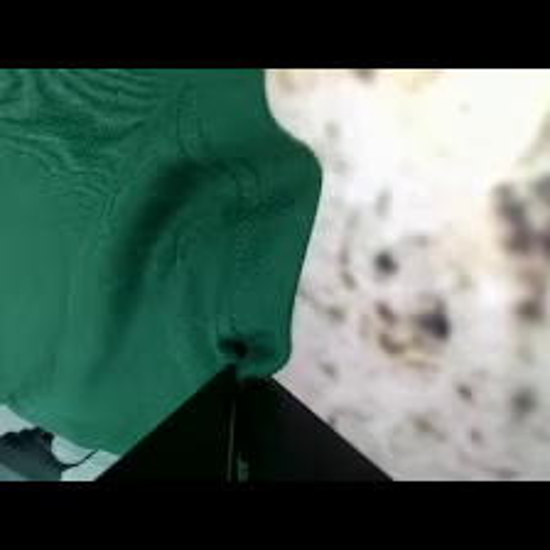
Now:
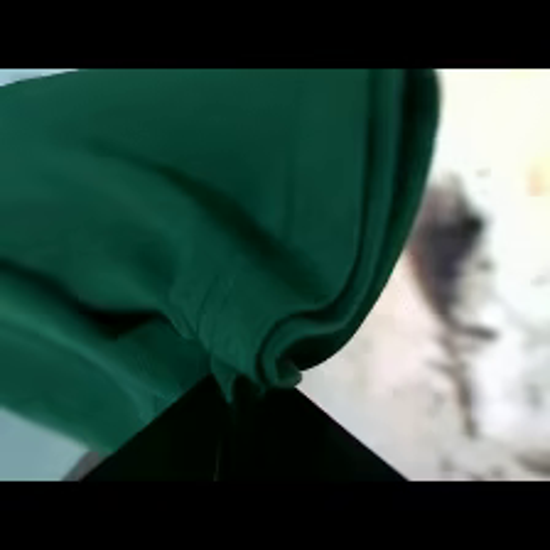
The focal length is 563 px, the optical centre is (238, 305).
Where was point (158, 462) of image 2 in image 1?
on the gripper
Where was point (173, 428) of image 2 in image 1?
on the gripper
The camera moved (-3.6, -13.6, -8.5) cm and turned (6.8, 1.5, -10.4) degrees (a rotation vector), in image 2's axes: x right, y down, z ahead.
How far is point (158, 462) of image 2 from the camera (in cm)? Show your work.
Match in image 1: it moves with the camera, so can't triangulate
Depth by eye ≈ 12.9 cm
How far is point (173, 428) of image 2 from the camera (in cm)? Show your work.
Match in image 1: it moves with the camera, so can't triangulate
Depth by eye ≈ 14.4 cm
